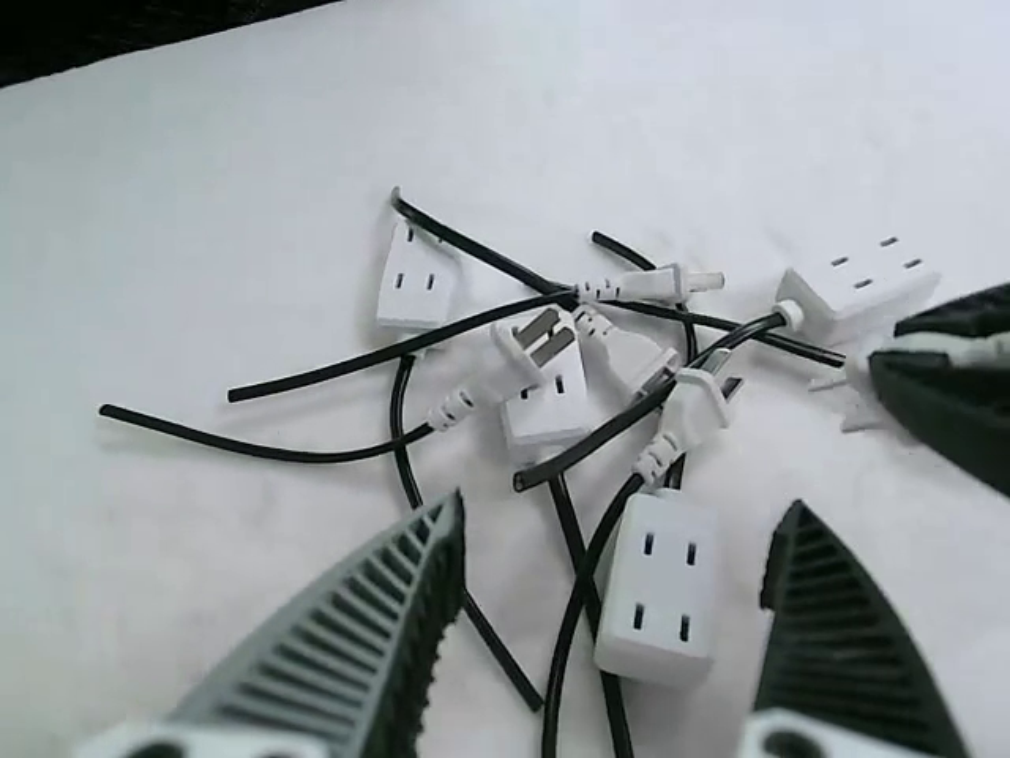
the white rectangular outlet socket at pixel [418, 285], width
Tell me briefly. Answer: Around 2.6 centimeters, I'd say.
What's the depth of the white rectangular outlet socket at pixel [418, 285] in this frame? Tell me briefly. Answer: Estimated at 24.2 centimeters.
